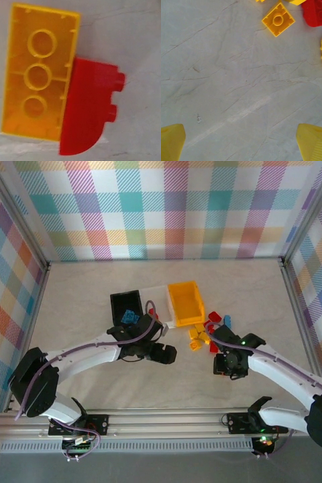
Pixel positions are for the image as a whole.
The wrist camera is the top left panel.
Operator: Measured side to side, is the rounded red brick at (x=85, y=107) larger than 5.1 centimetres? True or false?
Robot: false
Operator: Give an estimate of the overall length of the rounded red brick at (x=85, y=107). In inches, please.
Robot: Best guess, 1.7 inches.
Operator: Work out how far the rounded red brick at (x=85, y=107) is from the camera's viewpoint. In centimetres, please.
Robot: That's 11.2 centimetres.
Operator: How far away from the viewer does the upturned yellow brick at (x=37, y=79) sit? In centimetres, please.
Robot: Maybe 11.9 centimetres.
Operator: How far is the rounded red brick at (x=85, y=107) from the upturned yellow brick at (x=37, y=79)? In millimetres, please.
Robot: Looks like 28 millimetres.
